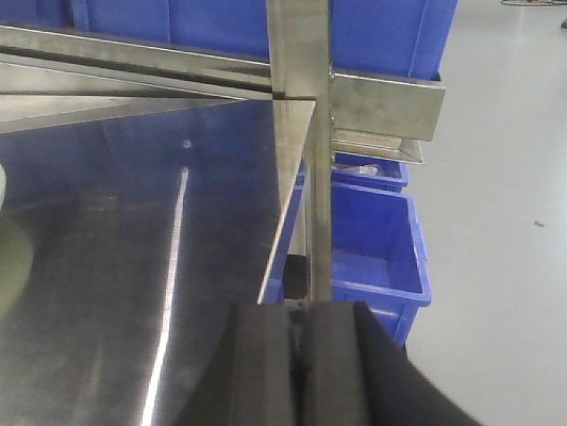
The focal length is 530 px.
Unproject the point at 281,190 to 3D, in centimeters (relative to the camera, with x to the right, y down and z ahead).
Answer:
(-0.2, -1.8, 41.1)

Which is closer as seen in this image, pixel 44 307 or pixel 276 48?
pixel 44 307

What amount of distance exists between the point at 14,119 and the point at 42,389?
407 millimetres

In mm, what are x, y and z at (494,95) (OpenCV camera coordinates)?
(1085, -606, 2673)

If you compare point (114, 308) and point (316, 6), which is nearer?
point (114, 308)

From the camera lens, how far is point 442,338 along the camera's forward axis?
132.6 cm

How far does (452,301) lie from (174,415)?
1295 millimetres

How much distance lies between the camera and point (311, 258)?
72.0 cm

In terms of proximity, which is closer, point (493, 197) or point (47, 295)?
point (47, 295)

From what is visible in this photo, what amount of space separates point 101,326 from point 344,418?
0.24m

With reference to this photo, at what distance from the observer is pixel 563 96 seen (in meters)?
2.60

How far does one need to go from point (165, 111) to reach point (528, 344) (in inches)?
43.91

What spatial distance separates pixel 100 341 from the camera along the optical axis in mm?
289

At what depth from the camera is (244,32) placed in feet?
1.98

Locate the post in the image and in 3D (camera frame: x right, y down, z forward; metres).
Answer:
[299, 64], at (0.017, -0.157, 0.551)

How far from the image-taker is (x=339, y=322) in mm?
104

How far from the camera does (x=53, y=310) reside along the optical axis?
31.1cm

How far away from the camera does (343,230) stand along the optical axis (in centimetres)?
127.1
